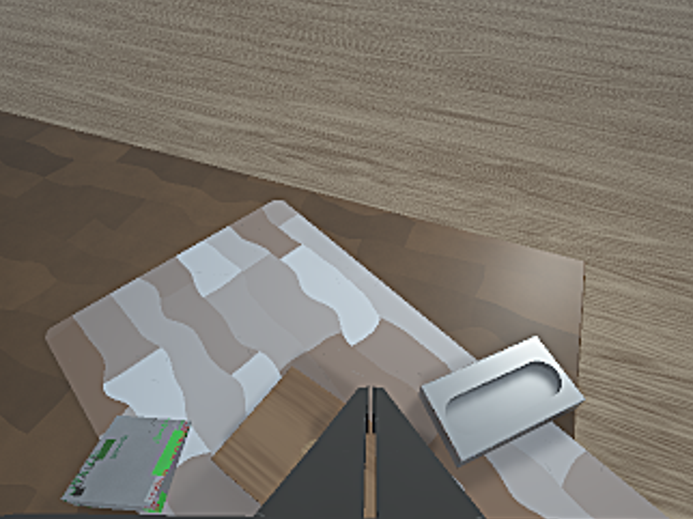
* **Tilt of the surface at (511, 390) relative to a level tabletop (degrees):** 1
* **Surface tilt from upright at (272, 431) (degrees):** 90
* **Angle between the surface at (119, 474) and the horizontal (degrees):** 18
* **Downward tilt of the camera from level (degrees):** 50
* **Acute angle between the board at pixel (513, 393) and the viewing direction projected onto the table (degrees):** 71
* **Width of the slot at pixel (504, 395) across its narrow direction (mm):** 31
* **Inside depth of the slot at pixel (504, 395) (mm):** 8
